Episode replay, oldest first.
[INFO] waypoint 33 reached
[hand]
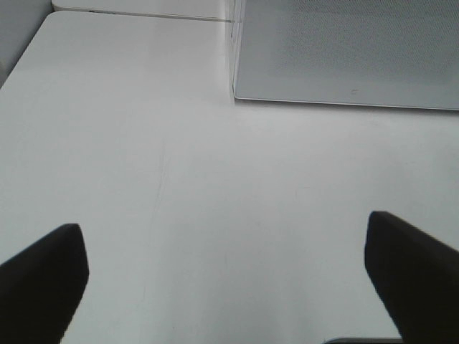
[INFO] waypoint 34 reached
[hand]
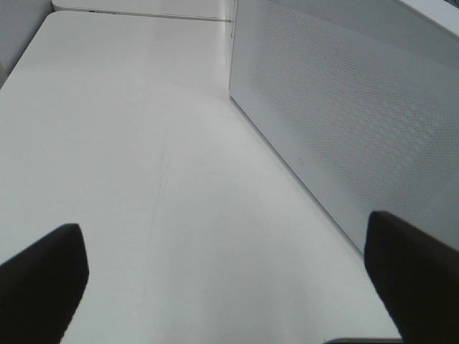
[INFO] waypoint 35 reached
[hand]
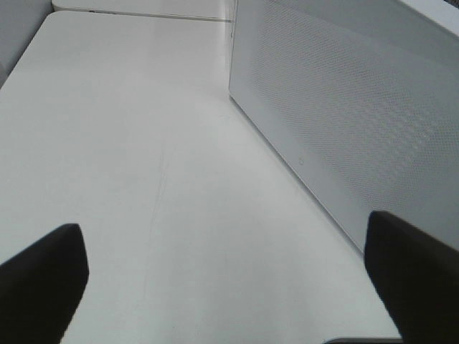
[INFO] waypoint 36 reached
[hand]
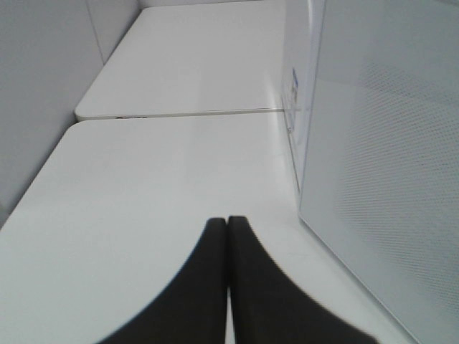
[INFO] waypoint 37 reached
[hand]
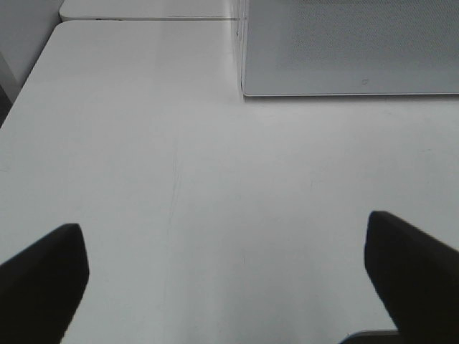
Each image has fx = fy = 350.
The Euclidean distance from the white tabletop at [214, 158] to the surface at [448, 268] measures 15.5 inches.
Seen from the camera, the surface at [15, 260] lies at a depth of 3.6 inches.
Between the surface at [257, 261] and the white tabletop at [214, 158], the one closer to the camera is the surface at [257, 261].
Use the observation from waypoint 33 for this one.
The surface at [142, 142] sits 18.9 inches from the camera.
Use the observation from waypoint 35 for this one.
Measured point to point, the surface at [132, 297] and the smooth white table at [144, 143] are 8.0 inches apart.
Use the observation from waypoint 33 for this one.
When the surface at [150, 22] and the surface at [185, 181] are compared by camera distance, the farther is the surface at [150, 22].
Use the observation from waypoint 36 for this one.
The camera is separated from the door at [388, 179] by 9.7 inches.
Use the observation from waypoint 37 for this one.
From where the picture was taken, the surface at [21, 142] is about 19.2 inches away.
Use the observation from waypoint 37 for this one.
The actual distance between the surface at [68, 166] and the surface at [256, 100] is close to 11.1 inches.
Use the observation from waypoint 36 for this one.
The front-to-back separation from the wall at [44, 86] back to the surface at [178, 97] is 4.2 inches.
